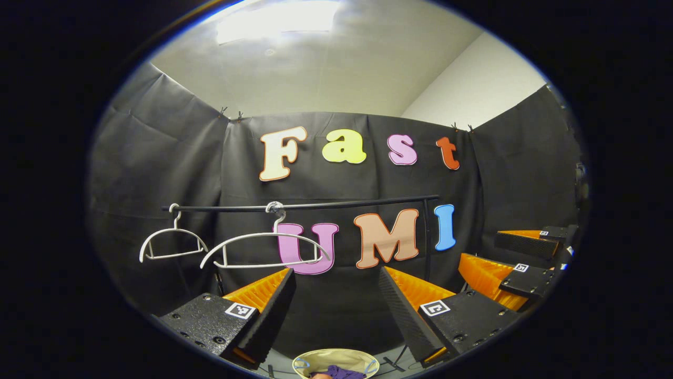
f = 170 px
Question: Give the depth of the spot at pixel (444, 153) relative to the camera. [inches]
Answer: Around 28.7 inches.

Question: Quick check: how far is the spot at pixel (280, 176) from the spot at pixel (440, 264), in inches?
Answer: roughly 30.7 inches

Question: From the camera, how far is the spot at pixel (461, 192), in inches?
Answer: 25.9 inches from the camera.

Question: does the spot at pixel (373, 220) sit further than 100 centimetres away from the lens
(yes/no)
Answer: no

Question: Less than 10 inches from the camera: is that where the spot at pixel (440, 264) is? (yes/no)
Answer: no

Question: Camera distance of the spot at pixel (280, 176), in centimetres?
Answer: I'd say 62.7 centimetres.

